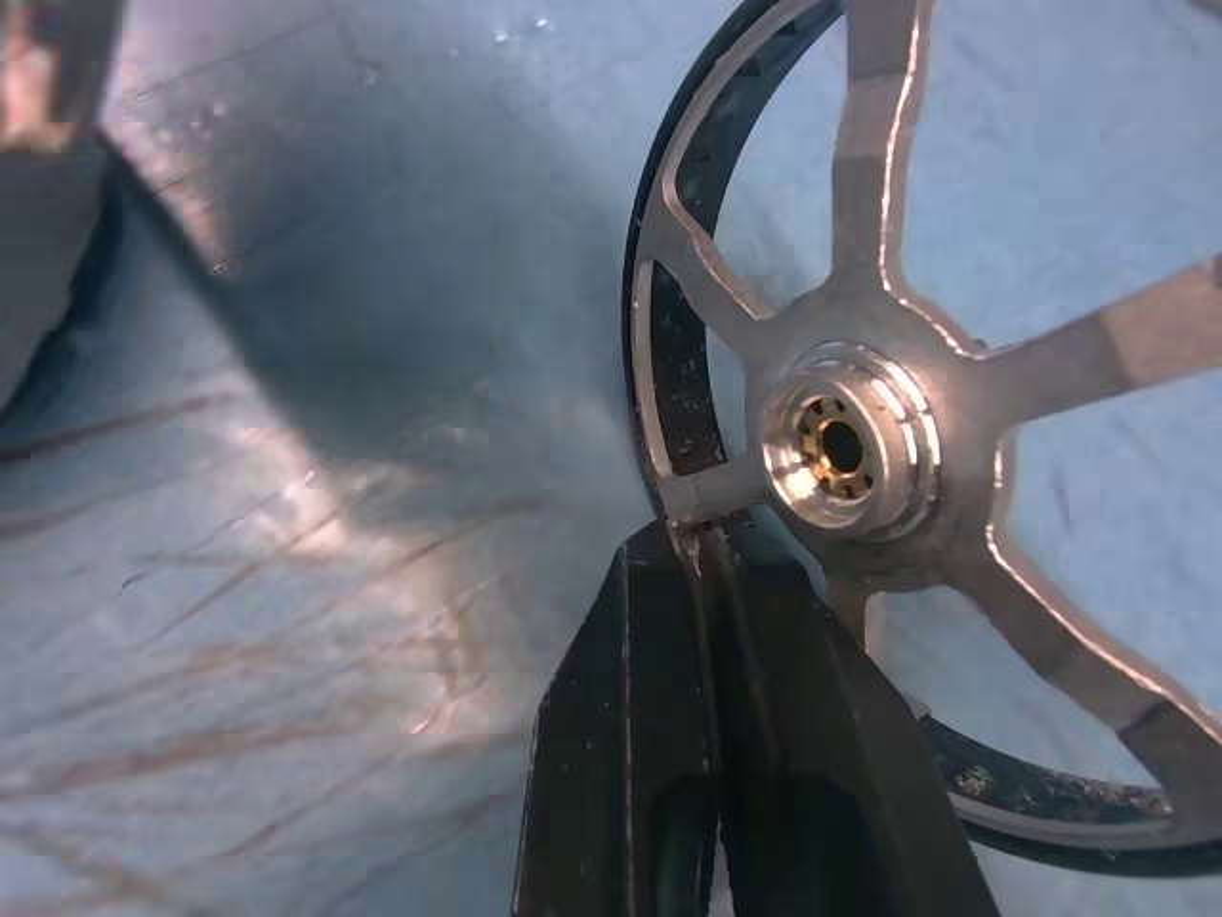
Would a gripper nudging the spoked rotor straight to the image's closest side edge push it right or left?
=> Right.
Which edge of the photo, left or right, is the spoked rotor farther from?
=> Left.
After a top-bottom mirror of this image, would the central hub sit in the right or left half?
=> Right.
